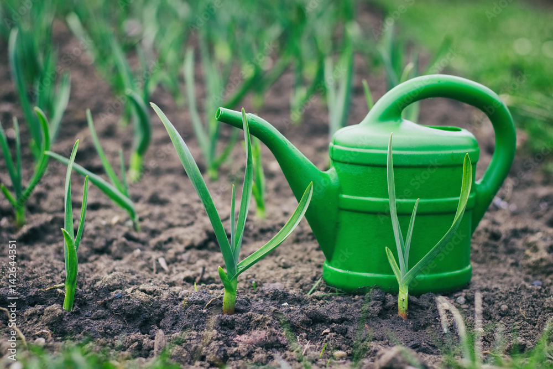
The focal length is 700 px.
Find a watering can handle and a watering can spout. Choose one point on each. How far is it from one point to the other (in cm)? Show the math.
Watering can handle: at (468, 97), depth ≈ 75.6 cm
Watering can spout: at (298, 176), depth ≈ 74.6 cm
Difference in the image plane ≈ 20.3 cm
Depth difference = 75.6 − 74.6 = 1.0 cm
Total distance = √(difference in the image plane² + depth difference²) = √(20.3² + 1.0²) = 20.3 cm
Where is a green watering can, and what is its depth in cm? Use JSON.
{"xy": [417, 176], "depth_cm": 72.8}
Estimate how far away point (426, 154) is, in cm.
72.2
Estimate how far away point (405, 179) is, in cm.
72.9
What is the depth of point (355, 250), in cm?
75.5
